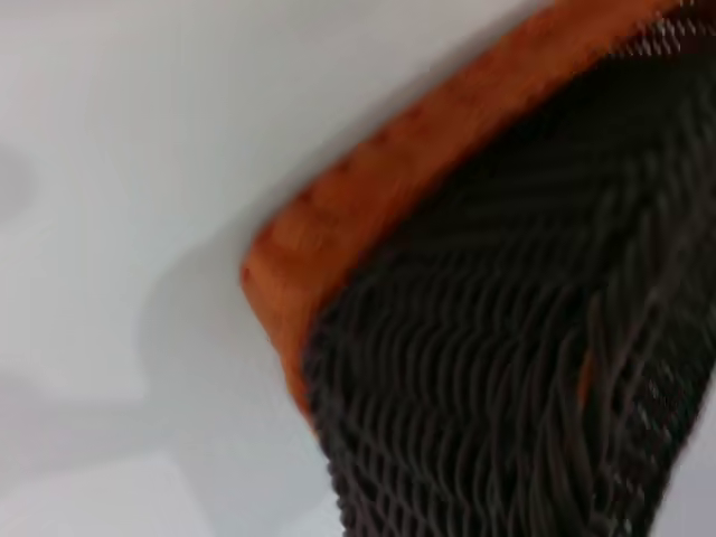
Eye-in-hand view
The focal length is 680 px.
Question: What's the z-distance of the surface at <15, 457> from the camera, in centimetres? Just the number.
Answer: 28

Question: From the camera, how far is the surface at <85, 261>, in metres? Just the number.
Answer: 0.26

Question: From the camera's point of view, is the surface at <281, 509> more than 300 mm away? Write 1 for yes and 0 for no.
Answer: 1

